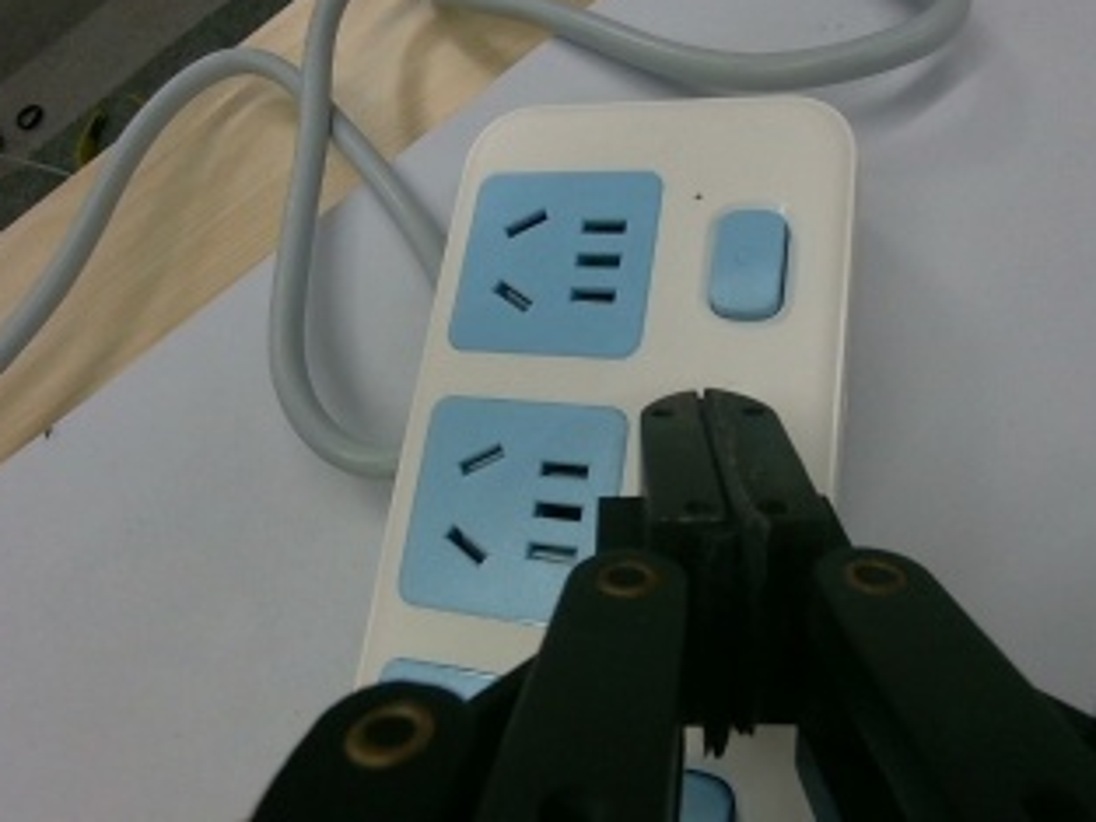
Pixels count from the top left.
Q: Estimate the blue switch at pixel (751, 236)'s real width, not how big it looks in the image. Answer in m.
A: 0.012 meters.
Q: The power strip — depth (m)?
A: 0.126 meters.
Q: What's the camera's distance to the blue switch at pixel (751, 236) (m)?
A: 0.121 meters.
